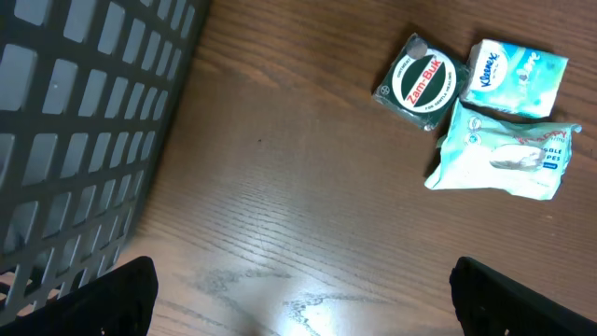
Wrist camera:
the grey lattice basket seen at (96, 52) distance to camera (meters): 0.154
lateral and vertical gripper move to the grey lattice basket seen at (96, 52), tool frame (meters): left 0.104 and up 0.058
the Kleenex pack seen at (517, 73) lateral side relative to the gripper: right
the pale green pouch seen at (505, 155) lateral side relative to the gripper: right
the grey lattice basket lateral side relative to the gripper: left
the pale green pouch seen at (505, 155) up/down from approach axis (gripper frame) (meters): down 0.031
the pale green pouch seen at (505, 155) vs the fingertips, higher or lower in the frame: higher
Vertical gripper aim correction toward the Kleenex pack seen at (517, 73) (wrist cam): up
